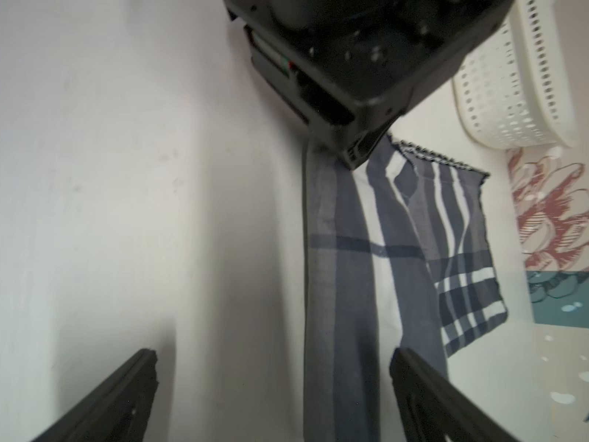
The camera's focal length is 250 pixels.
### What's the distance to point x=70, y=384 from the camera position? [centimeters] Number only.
9

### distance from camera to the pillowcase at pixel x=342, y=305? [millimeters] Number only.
141

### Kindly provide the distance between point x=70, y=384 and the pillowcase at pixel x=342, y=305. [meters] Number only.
0.13

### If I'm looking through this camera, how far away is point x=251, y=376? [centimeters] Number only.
14

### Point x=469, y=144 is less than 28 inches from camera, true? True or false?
true

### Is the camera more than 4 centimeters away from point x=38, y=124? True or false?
true

